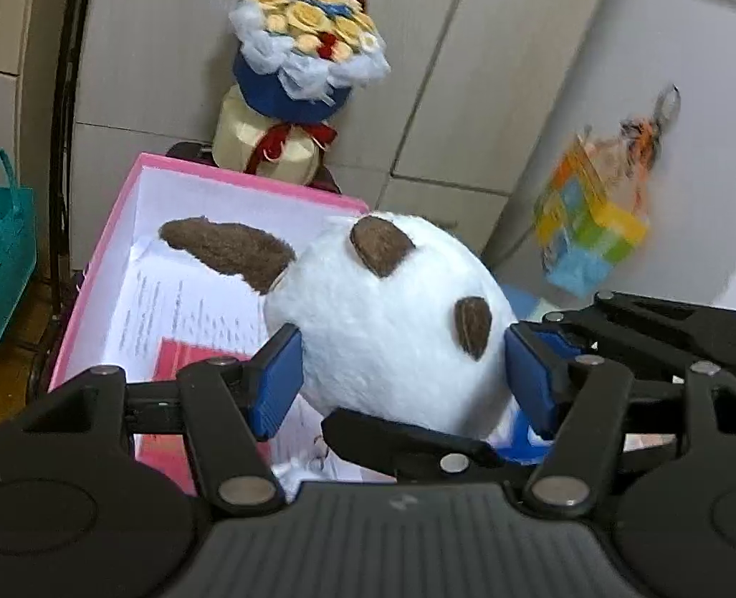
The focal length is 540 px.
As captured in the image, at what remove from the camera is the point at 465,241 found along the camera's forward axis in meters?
1.39

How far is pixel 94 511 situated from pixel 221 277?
44.4cm

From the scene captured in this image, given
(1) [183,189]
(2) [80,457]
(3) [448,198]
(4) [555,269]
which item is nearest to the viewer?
(2) [80,457]

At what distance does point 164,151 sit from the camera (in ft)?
3.31

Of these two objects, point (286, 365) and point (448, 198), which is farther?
point (448, 198)

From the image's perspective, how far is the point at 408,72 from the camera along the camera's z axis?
3.375 feet

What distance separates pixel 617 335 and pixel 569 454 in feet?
0.41

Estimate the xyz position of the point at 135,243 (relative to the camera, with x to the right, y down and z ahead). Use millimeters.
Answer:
(-212, -44, 454)

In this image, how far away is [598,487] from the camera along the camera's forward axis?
2.46 inches

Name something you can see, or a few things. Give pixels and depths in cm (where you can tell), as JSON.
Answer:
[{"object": "white plush ball", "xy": [388, 320], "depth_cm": 13.5}, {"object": "red card", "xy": [194, 356]}, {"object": "open pink box", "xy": [108, 299]}]

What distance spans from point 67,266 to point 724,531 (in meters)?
1.34

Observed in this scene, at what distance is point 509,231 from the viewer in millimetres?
1370

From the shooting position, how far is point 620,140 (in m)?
0.91

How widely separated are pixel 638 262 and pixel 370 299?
0.92 meters

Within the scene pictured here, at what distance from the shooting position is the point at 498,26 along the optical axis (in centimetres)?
99.9

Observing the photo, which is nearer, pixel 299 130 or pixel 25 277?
pixel 299 130

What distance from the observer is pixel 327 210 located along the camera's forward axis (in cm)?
46.1

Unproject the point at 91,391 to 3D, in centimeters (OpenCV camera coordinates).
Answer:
(-5.1, 1.9, 8.9)
